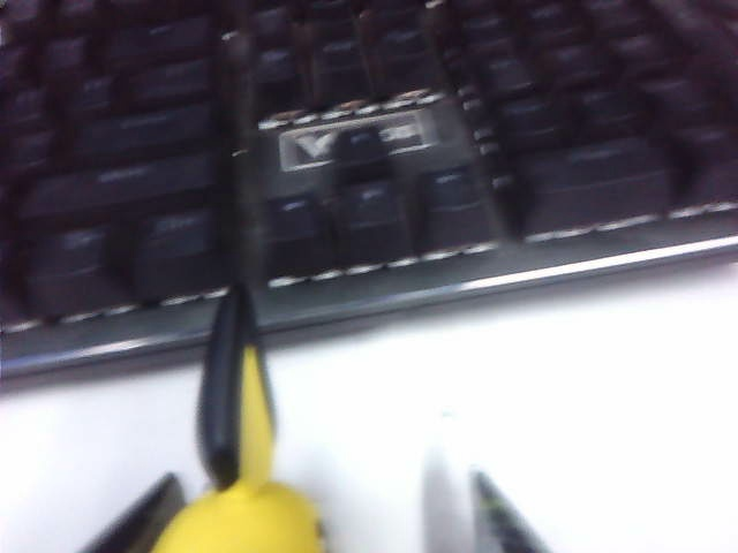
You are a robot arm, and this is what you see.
Where along the depth axis is pixel (x=49, y=289), counting from the camera? Tell me briefly. -> Depth: 12.1 cm.
Is it more than 22 cm from the camera to pixel (x=345, y=159)? -> no
Distance of pixel (x=449, y=141) from the lens? Answer in a sentence. -> The depth is 14.3 cm.
If you measured straight from pixel (x=449, y=141) to pixel (x=260, y=110) with a ruler, what would you get? Tell me briefly. -> Roughly 5.5 cm.
quick q: pixel (x=281, y=135) under 30 cm from the cam? -> yes
How far is pixel (x=105, y=97) from where the picture was taken? Tell me briefly. -> 15.4 cm from the camera.
distance camera pixel (x=693, y=388)
Tell me briefly. -> Depth: 13.5 cm.
